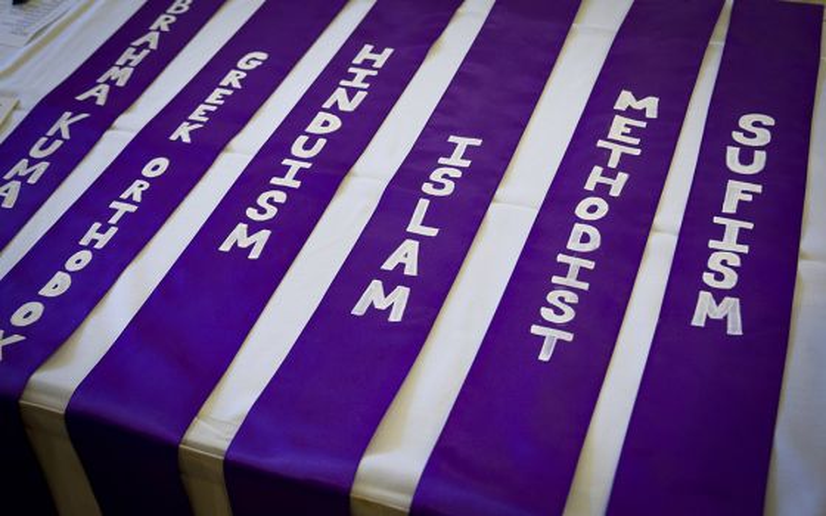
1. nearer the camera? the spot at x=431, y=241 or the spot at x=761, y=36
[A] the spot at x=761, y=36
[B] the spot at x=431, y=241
[B] the spot at x=431, y=241
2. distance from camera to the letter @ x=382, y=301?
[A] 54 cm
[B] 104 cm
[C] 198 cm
[B] 104 cm
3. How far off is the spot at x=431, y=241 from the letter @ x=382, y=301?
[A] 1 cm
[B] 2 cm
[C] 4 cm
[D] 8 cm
[D] 8 cm
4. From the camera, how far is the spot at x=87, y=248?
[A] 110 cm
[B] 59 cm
[A] 110 cm
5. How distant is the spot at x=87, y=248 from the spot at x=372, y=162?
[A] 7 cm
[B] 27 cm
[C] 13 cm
[B] 27 cm
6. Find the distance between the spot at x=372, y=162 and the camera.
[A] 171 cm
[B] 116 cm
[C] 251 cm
[B] 116 cm
